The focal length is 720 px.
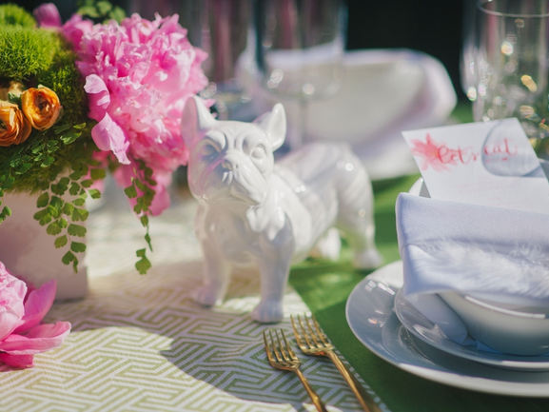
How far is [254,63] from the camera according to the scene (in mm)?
1208

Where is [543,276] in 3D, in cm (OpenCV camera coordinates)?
(24, 6, 64)

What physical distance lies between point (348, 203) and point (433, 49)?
1.15m

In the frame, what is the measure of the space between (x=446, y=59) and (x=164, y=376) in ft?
4.76

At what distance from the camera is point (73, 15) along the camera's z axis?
0.86 m

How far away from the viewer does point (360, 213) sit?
0.94 m

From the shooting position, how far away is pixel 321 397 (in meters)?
0.67

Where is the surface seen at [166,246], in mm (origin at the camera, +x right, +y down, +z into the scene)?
(-154, 59, 1027)

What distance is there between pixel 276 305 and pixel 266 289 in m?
0.02

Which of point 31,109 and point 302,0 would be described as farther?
point 302,0

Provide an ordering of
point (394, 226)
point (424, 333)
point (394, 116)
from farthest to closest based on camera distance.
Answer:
point (394, 116) → point (394, 226) → point (424, 333)

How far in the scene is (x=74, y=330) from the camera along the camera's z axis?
80 cm

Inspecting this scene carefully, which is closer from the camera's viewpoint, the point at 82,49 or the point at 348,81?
the point at 82,49

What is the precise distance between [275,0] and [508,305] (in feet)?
2.28

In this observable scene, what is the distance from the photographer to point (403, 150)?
4.10 feet

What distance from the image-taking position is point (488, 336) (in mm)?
651

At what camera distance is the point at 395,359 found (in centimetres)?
66

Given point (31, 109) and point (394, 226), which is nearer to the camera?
point (31, 109)

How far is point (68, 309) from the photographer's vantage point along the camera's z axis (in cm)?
85

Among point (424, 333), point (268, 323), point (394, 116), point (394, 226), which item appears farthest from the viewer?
point (394, 116)

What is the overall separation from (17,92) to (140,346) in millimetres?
296

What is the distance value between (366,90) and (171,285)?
559 millimetres

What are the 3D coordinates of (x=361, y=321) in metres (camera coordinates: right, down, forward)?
(0.09, 0.12, 0.73)
